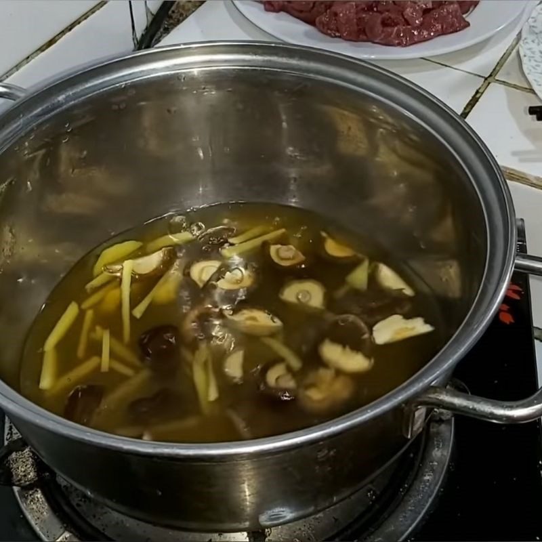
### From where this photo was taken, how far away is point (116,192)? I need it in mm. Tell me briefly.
Point (116,192) is at a depth of 597 millimetres.

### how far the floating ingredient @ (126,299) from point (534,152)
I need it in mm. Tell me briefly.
The real-world distance between the floating ingredient @ (126,299) and point (534,152) is approximately 207 millimetres.

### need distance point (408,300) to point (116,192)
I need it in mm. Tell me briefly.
A straight line from point (408,300) to point (116,192) would be 154 millimetres long.

